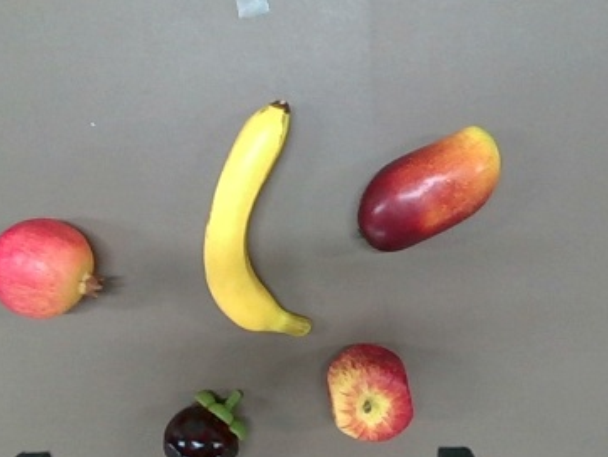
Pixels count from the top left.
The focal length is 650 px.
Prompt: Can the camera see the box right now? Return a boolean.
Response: false

Prompt: Where along the depth axis is the surface at (360,110), counting from the camera?
Response: about 51.8 centimeters

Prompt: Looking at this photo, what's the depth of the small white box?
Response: I can't find the small white box in this picture.

Prompt: Range to the surface at (120,346)?
Response: about 55.3 centimeters

